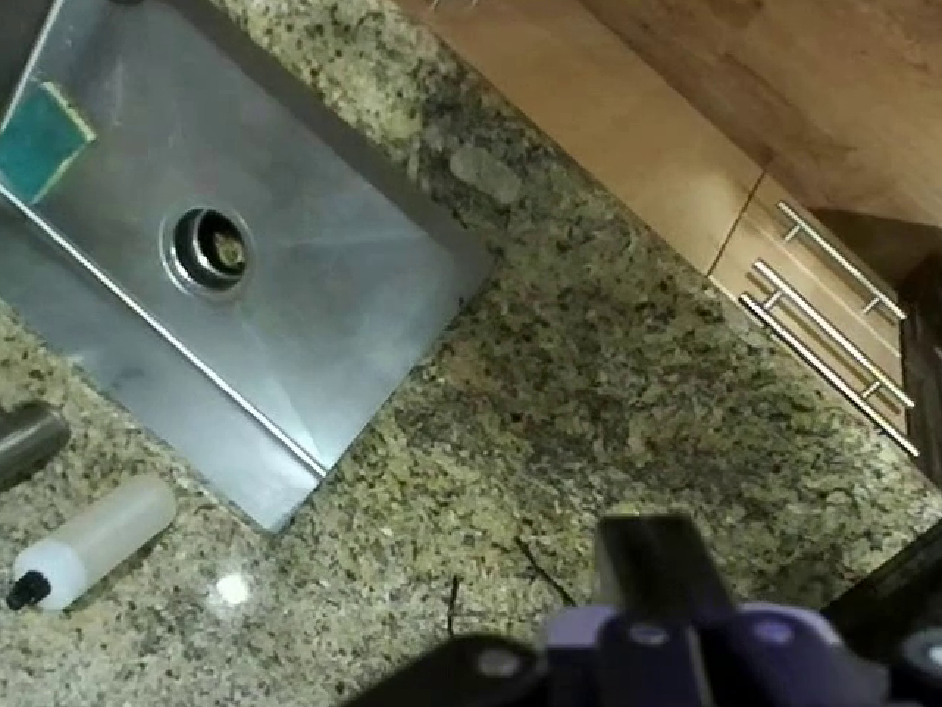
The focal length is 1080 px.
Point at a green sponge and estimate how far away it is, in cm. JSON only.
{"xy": [46, 134], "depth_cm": 112.2}
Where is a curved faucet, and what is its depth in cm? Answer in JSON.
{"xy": [6, 440], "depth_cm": 104.7}
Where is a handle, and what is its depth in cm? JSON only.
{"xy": [757, 307], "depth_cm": 90.0}
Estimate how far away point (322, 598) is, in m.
1.08
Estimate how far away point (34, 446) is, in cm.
107.4
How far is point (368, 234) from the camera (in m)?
1.06
